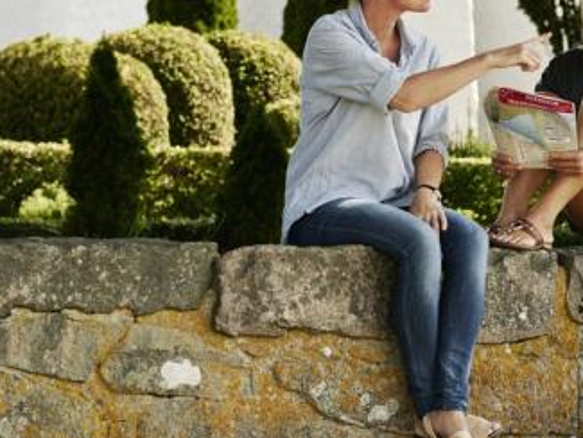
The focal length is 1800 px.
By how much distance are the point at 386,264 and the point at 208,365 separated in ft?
1.73

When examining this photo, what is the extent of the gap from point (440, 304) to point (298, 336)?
1.20 feet

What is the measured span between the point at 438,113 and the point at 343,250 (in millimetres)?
645

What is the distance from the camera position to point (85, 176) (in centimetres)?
860

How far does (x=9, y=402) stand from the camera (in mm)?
4191

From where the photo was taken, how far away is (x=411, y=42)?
16.3 ft

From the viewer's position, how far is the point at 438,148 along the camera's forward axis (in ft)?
16.1

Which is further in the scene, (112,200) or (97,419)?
(112,200)

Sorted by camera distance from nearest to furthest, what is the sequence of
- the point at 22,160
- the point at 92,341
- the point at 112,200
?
the point at 92,341
the point at 112,200
the point at 22,160

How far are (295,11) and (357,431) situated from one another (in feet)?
57.4

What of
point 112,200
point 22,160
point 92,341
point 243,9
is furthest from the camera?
point 243,9

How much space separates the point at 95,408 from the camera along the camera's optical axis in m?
4.27

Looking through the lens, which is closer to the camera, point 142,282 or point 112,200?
point 142,282

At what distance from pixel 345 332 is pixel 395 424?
0.91 ft

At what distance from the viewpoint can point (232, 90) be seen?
60.5ft

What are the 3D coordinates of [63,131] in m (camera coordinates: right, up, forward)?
(-2.11, 0.81, 16.66)

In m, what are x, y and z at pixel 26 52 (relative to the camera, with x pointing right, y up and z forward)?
(-2.58, 1.61, 17.49)

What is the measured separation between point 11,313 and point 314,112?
107 centimetres

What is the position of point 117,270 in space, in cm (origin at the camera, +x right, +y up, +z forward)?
(-41, -12, 425)

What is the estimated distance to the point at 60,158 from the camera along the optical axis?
566 inches

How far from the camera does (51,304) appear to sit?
421 centimetres

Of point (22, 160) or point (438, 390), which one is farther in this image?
point (22, 160)

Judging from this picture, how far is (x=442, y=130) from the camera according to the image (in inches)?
195
